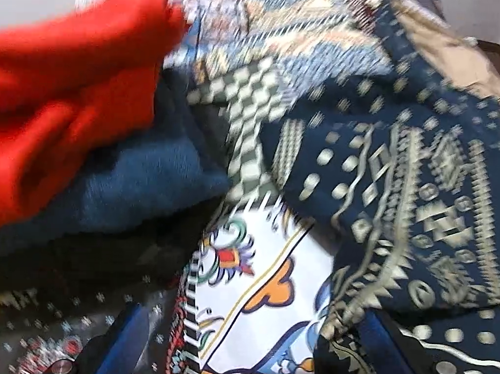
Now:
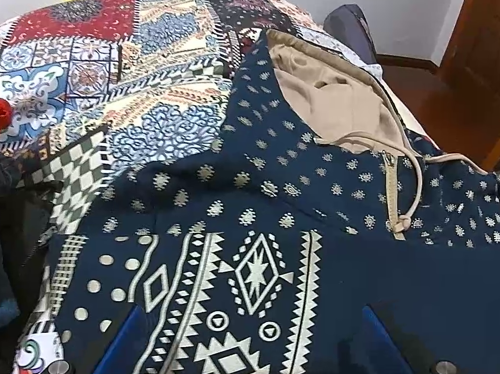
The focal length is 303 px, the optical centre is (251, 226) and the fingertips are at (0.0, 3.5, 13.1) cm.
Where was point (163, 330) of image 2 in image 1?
[390, 195]
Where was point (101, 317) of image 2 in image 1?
[335, 182]
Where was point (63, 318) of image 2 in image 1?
[294, 184]
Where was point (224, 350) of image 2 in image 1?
[438, 213]
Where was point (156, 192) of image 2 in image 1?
[360, 95]
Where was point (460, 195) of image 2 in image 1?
out of view
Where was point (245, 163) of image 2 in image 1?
[425, 84]
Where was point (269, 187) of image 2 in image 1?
[439, 106]
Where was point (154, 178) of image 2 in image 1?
[359, 85]
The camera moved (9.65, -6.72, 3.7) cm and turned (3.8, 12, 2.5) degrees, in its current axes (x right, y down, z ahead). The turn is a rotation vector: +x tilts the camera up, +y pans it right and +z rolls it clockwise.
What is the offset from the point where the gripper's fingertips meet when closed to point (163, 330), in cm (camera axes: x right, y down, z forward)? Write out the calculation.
Match in image 1: (390, 195)
Lens distortion: too large to triangulate
Depth by eye ~ 15.2 cm
Right of the camera ~ -4.7 cm
Down from the camera ~ 5.6 cm
From the fingertips = (right, down, depth) - fingertips = (-4.7, 5.6, 15.2) - (0.0, 3.5, 13.1) = (-4.7, 2.1, 2.1) cm
Would closing now pinch that exact spot? no
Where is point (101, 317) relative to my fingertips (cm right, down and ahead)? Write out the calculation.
Match in image 1: (335, 182)
Lens distortion: too large to triangulate
Depth by eye ~ 15.0 cm
Right of the camera ~ -8.5 cm
Down from the camera ~ 5.2 cm
From the fingertips = (right, down, depth) - fingertips = (-8.5, 5.2, 15.0) - (0.0, 3.5, 13.1) = (-8.5, 1.7, 1.9) cm
Would closing now pinch that exact spot? no
